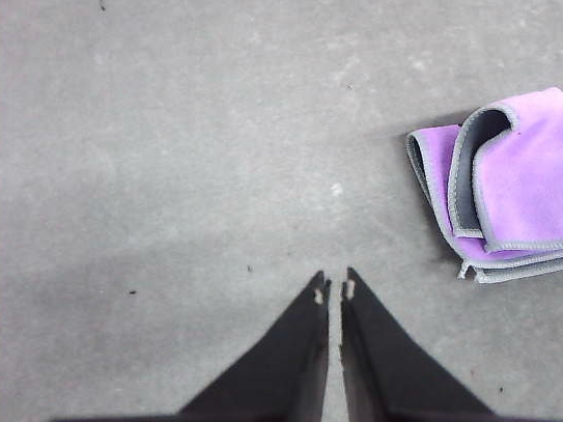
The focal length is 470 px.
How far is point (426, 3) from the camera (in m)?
0.455
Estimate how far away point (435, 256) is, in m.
0.340
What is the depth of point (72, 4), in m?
0.399
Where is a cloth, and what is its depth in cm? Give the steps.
Location: (509, 183)
Opposite edges: (484, 107), (540, 274)
Apparent span = sqrt((540 - 484)^2 + (274 - 107)^2) = 176 px
Actual span ≈ 12.6 cm
Depth = focal length * actual span / apparent span = 470 * 12.6 / 176 = 33.6 cm
